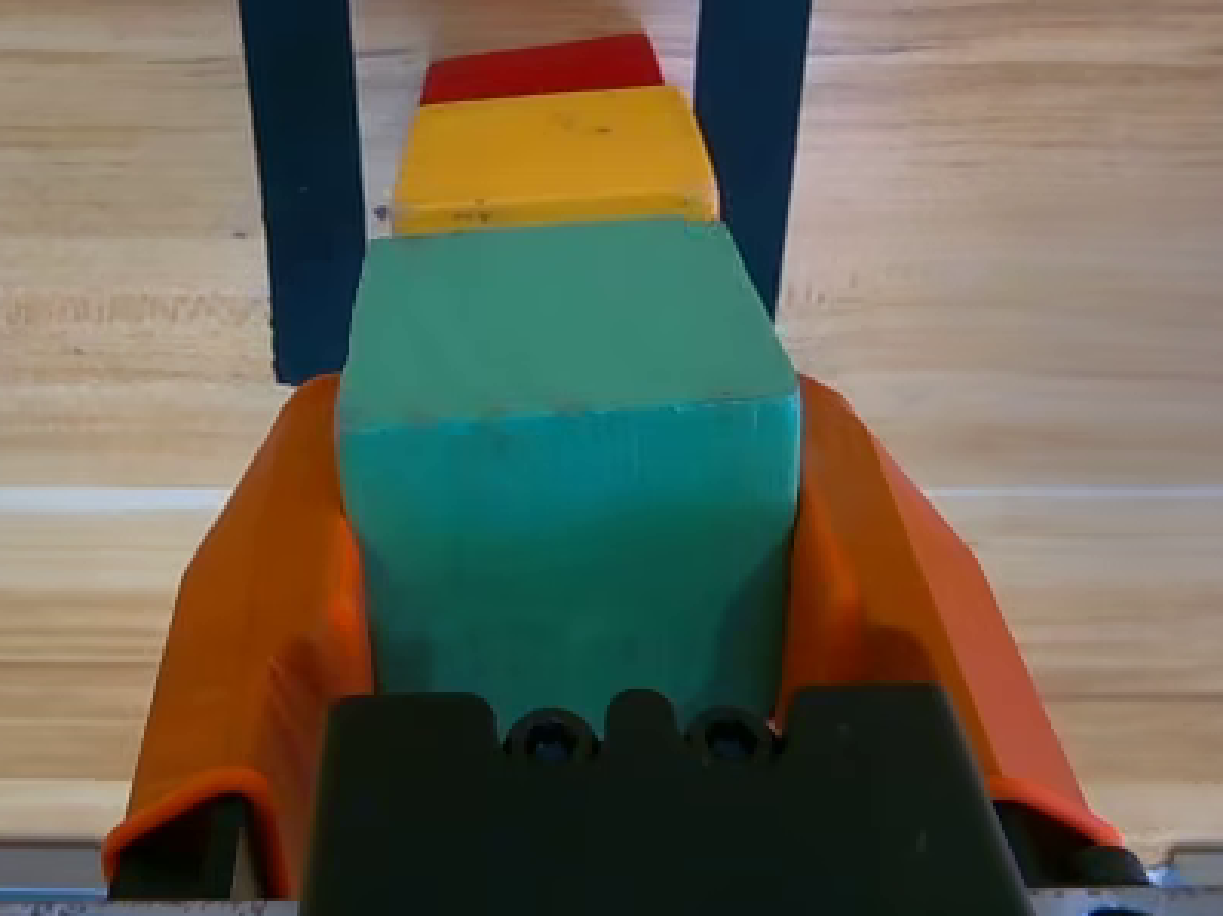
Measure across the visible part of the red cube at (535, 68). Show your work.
Real size ≈ 4.0 cm
Edge pixels: (428, 77), (657, 58)
Size in pixels = √((657 - 428)² + (77 - 58)²) = 230 px
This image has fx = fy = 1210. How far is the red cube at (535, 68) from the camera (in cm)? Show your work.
Distance from the camera = focal length · real size / size in pixels = 1210 · 4.0 / 230 = 21.0 cm
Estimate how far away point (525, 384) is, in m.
0.111
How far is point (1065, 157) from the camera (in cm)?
22.5
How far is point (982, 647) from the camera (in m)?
0.095
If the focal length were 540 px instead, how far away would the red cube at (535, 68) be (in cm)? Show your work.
Distance from the camera = focal length · real size / size in pixels = 540 · 4.0 / 230 = 9.4 cm
